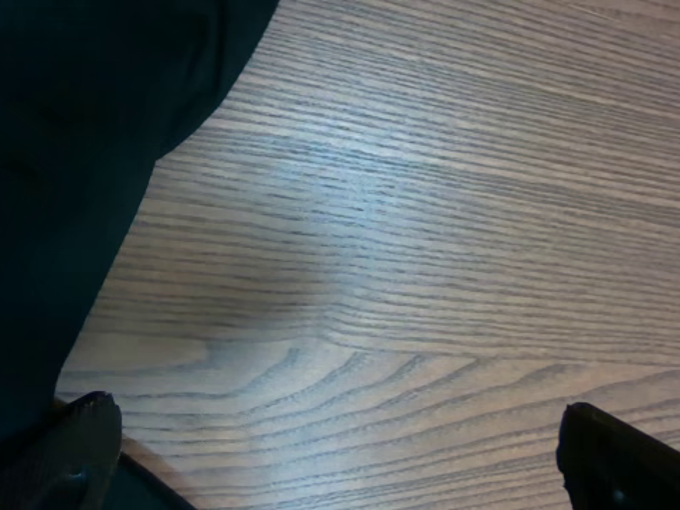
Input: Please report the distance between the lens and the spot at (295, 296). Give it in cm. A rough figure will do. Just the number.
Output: 20
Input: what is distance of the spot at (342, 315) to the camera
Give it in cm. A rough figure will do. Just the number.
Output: 21
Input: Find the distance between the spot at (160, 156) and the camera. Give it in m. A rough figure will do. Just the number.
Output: 0.18
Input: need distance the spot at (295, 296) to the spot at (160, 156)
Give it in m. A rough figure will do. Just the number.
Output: 0.08
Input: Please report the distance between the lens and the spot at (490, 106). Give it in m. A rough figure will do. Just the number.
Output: 0.21
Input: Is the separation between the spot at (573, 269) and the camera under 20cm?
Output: nope
